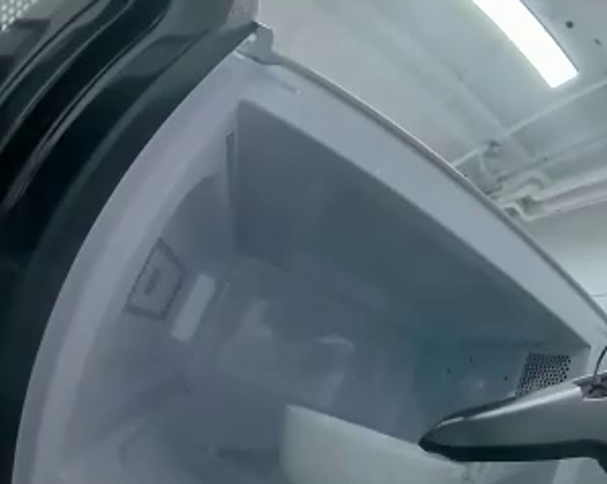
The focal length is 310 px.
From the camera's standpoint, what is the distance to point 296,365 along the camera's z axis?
379 millimetres

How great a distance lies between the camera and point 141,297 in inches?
9.28

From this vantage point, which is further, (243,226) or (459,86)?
(459,86)

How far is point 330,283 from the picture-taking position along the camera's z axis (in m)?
0.36

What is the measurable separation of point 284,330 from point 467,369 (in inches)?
9.01

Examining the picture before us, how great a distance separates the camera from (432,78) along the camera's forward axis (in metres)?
2.59

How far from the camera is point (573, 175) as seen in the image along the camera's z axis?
203.0 cm

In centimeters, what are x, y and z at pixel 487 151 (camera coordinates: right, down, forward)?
(154.5, -91.2, 251.7)

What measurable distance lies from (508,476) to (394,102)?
133.38 inches

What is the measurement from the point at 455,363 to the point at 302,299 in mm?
206

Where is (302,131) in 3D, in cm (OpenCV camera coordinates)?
(-0.2, -5.2, 15.5)

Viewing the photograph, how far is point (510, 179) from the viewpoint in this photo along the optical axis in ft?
8.30

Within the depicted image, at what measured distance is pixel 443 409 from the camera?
274 millimetres

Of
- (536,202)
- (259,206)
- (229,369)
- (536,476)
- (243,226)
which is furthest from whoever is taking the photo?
(536,202)

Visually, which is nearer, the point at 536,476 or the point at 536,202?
the point at 536,476

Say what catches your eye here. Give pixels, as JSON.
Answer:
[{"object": "bowl", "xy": [351, 460]}]

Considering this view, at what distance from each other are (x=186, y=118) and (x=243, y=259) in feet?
0.85

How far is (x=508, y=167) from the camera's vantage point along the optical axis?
264.0cm
